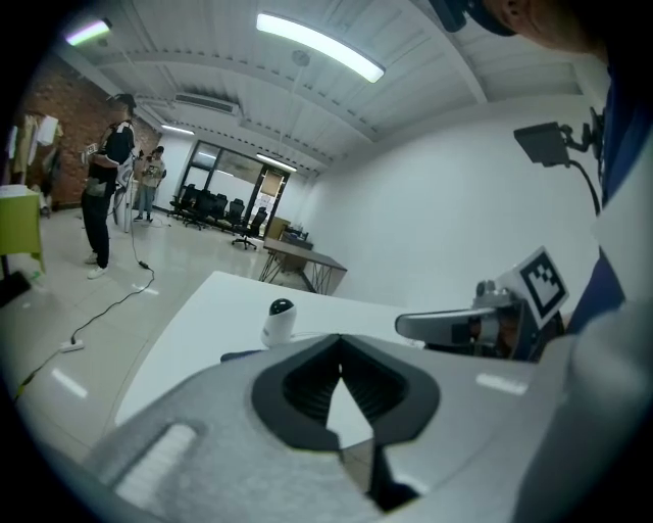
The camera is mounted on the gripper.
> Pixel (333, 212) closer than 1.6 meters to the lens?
No.
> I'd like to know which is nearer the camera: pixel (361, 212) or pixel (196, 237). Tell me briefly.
Of pixel (361, 212) and pixel (196, 237), the one in front from the camera's view is pixel (361, 212).
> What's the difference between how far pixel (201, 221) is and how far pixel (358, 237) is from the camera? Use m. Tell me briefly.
How much farther pixel (201, 221) is than pixel (358, 237) from the camera: 1.70 meters.
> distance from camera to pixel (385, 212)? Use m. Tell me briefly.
The distance from the camera to pixel (385, 212) is 1.57 meters.
